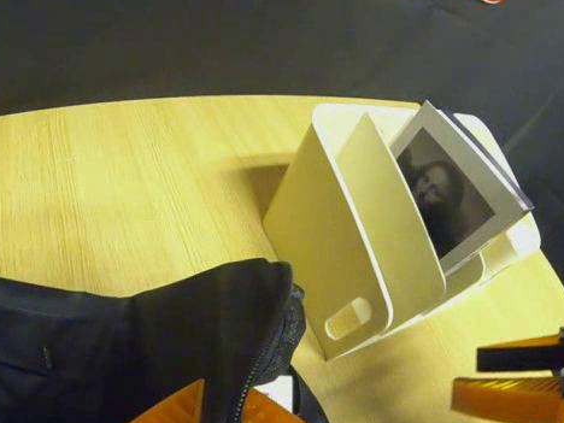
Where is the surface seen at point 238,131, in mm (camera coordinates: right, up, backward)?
(-65, 141, -584)

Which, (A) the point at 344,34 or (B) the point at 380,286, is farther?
(A) the point at 344,34

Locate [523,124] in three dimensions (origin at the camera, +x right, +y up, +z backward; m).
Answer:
(0.862, 0.356, -1.133)

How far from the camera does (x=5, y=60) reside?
365 mm

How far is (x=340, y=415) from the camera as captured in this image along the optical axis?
356mm

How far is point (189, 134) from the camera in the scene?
0.54 metres

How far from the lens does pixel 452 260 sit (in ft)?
1.23

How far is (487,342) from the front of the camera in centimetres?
50.0

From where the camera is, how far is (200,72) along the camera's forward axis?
55.5cm

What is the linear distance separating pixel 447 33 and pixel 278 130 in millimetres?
426

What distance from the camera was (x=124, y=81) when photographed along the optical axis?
1.656 feet

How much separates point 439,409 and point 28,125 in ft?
2.33

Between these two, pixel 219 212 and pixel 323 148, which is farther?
pixel 219 212

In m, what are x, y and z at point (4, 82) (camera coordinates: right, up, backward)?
(-0.362, 0.211, -0.394)

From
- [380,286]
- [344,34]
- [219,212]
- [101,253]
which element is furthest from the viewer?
[344,34]

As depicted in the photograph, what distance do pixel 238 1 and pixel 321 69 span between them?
23.8 cm

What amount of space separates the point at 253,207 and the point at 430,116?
255 mm

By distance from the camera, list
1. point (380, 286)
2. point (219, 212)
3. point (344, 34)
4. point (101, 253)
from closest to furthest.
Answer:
point (380, 286) → point (101, 253) → point (219, 212) → point (344, 34)

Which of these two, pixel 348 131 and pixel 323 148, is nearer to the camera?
pixel 323 148

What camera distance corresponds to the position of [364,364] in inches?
16.02

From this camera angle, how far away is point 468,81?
830 mm

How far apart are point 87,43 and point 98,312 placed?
384mm

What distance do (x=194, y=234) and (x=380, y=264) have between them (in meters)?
0.22
